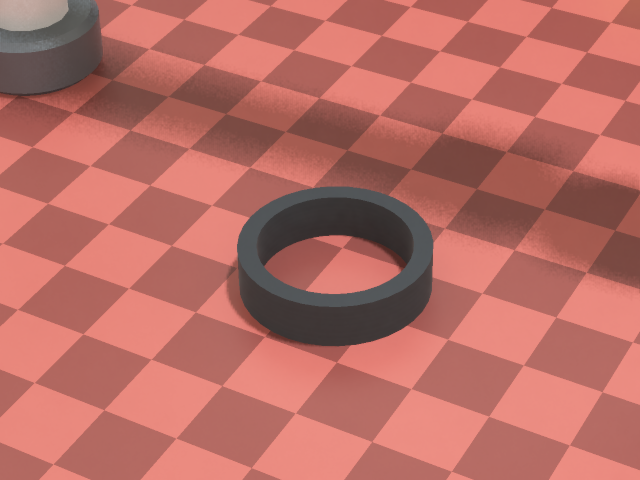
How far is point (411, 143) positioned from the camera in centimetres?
92.9

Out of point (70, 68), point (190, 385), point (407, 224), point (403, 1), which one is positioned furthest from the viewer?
point (403, 1)

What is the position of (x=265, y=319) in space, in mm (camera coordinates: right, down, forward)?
(-26, 38, 806)

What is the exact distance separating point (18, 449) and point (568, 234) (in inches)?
11.75

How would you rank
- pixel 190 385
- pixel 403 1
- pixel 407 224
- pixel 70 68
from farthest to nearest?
pixel 403 1 → pixel 70 68 → pixel 407 224 → pixel 190 385

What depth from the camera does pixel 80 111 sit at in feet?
3.148

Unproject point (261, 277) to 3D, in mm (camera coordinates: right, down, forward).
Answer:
(-28, 18, 801)

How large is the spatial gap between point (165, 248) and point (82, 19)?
0.182 meters

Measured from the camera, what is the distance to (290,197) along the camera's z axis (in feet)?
2.791

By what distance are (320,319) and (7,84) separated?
0.280 metres

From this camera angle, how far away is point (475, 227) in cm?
86.8

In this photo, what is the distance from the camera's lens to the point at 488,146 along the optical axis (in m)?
0.926

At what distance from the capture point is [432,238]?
2.698 ft

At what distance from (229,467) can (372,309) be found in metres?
0.105

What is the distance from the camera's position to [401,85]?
0.976 metres

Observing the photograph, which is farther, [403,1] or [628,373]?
[403,1]

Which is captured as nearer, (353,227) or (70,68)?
(353,227)

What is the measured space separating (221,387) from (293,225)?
0.367ft

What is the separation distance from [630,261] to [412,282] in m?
0.121

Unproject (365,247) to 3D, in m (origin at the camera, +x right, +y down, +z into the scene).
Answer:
(0.023, 0.004, 0.857)

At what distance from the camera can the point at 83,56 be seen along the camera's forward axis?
3.192 ft

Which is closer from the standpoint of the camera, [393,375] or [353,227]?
[393,375]

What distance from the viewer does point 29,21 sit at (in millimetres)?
959
